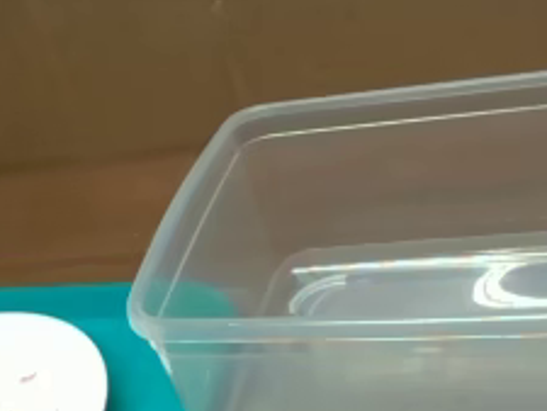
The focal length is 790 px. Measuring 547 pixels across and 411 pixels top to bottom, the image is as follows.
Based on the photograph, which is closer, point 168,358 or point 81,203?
point 168,358

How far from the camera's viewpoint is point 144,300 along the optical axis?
0.902 feet

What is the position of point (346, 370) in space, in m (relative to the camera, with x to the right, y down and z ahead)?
(0.023, 0.053, 0.255)

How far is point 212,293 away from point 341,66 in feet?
1.042

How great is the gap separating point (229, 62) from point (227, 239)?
27.9cm

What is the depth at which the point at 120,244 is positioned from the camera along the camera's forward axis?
537 millimetres

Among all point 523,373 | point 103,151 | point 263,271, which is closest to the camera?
point 523,373

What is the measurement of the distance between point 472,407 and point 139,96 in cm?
45.0

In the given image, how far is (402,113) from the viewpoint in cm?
39.3

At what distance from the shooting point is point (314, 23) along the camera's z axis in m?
0.593

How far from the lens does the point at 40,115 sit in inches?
26.14

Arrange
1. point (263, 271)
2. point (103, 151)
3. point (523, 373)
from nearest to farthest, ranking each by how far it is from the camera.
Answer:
1. point (523, 373)
2. point (263, 271)
3. point (103, 151)

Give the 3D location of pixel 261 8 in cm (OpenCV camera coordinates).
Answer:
(-1.0, -14.7, 59.1)

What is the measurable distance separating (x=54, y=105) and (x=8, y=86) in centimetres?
4.2

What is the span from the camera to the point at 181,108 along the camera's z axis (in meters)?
0.644

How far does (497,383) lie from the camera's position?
0.807 ft

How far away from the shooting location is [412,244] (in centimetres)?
43.5

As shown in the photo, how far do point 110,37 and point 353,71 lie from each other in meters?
0.192

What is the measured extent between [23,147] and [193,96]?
0.542 feet

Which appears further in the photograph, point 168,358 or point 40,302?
point 40,302

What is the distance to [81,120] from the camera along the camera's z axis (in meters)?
0.661

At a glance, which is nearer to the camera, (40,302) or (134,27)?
(40,302)

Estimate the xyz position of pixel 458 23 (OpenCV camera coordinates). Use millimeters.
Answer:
(133, -132, 579)
